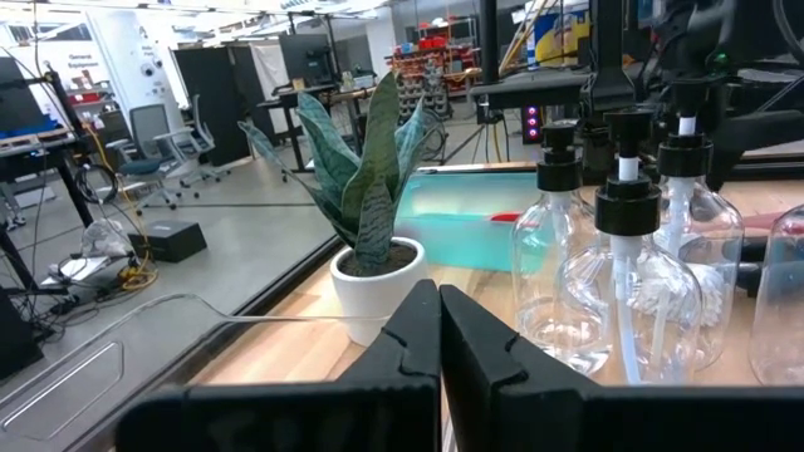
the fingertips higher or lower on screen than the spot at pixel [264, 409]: higher
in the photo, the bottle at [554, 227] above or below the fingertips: above
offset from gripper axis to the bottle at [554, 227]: 3.4 inches right; 1.3 inches down
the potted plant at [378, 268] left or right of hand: left
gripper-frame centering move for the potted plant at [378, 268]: 1.5 inches left; 4.9 inches down
